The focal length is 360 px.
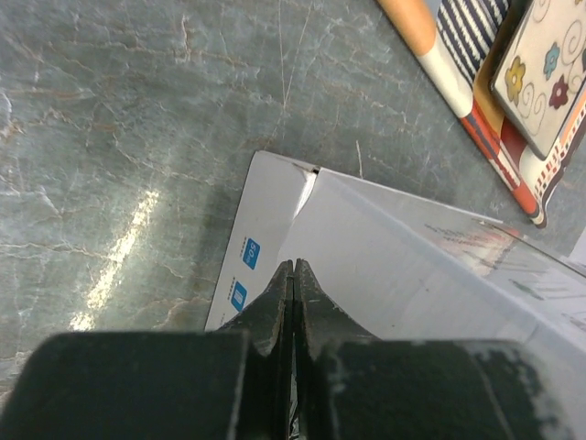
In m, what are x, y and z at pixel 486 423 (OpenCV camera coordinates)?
(0.016, 0.017, 0.030)

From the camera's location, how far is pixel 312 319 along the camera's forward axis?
8.6 centimetres

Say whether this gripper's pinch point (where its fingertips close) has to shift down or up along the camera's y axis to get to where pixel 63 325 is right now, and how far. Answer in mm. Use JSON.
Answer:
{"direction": "down", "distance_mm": 39}

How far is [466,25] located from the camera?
1.016 ft

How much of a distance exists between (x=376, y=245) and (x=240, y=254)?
0.104 meters

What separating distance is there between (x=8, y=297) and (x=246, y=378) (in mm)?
193

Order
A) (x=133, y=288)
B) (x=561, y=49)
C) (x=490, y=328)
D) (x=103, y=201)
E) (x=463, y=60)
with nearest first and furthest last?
1. (x=490, y=328)
2. (x=103, y=201)
3. (x=133, y=288)
4. (x=463, y=60)
5. (x=561, y=49)

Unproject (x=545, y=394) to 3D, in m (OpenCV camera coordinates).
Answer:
(0.022, 0.015, 0.032)

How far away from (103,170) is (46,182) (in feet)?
0.084

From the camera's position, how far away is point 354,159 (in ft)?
0.941

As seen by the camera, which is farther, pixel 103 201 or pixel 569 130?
pixel 569 130

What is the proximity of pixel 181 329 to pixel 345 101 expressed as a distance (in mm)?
198

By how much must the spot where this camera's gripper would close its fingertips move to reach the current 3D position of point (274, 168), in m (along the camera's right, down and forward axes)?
(-0.012, -0.050, 0.059)

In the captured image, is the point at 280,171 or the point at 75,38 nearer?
the point at 75,38

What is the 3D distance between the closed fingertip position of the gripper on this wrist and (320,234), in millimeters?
29

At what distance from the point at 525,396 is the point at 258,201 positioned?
0.192 meters

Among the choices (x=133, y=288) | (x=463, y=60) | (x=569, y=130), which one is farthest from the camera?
(x=569, y=130)

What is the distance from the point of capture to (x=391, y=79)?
282 millimetres

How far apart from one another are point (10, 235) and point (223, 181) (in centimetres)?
11.1

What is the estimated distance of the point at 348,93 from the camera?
10.27 inches

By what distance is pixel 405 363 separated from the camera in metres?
0.033

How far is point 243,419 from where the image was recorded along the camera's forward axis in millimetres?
41

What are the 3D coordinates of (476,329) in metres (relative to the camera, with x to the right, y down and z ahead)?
(0.057, 0.035, 0.114)

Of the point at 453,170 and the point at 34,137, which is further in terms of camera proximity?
the point at 453,170

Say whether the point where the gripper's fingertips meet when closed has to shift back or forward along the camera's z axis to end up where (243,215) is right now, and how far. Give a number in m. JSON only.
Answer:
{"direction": "forward", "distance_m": 0.080}

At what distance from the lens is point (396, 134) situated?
307 millimetres

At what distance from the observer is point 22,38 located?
0.485ft
